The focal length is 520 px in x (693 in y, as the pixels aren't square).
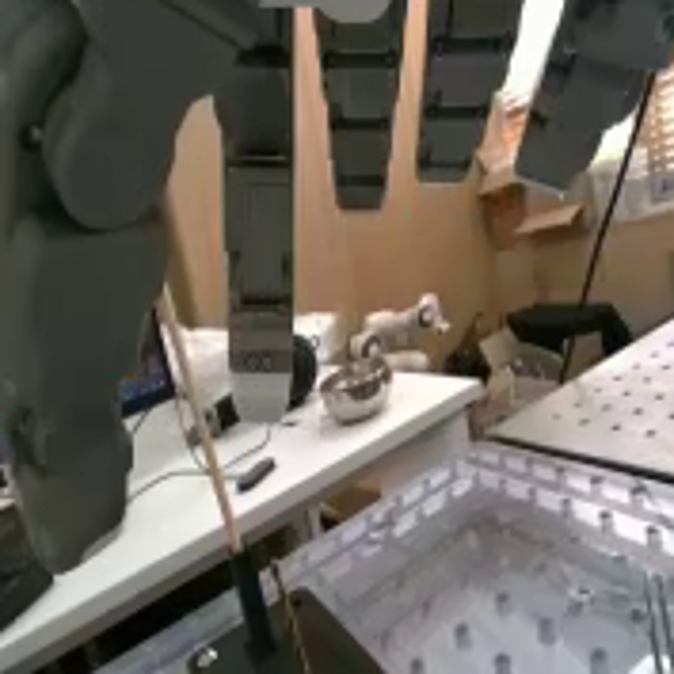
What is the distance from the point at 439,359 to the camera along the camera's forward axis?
3269mm

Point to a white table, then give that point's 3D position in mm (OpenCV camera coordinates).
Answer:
(161, 554), at (-201, 187, 584)

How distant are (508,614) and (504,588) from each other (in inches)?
0.69

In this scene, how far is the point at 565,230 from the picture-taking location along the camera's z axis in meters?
2.924

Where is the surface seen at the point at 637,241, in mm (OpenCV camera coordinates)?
(1466, -349, 2580)

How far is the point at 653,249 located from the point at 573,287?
0.466m

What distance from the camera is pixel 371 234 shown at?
3.075 m

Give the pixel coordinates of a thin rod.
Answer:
[211,439]

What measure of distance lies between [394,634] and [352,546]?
0.281 ft

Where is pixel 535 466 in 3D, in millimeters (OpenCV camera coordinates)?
(131, 65, 345)

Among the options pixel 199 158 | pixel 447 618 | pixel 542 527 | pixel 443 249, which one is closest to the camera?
pixel 447 618

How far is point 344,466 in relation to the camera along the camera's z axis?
677 millimetres

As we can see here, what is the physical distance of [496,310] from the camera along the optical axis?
3.467 meters

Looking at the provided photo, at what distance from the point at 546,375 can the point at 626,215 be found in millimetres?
786

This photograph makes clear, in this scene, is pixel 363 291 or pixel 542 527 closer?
pixel 542 527

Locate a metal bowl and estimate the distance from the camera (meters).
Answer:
(356, 390), 0.777 meters

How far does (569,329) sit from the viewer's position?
7.340 ft

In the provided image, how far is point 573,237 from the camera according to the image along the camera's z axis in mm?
2883

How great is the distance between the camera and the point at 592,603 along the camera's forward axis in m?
0.222

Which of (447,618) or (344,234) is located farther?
(344,234)
